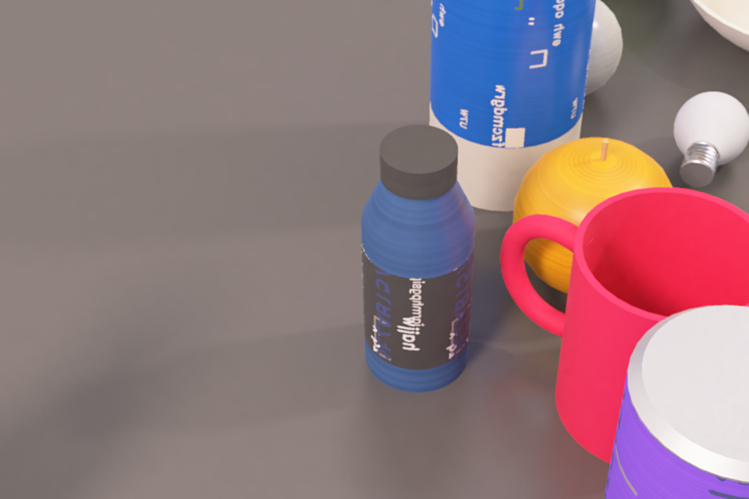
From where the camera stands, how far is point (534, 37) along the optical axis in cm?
55.3

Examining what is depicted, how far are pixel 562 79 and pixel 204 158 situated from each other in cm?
19.6

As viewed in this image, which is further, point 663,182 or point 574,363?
point 663,182

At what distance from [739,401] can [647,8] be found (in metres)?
0.417

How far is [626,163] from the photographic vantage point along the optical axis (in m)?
0.543

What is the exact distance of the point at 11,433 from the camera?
1.723 ft

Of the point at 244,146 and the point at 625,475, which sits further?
the point at 244,146

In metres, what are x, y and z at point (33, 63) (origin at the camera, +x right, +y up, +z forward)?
(-0.198, 0.108, 0.723)

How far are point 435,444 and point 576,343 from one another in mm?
76

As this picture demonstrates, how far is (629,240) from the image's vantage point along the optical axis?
51.4 cm

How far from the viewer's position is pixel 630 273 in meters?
0.528

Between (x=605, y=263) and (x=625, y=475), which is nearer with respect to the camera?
(x=625, y=475)

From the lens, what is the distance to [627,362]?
467mm

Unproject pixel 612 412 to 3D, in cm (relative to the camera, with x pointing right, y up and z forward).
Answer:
(9.3, -6.4, 48.9)

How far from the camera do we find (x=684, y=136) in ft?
2.057

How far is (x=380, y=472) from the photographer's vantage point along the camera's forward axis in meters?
0.507

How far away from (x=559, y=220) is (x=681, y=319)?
97 millimetres
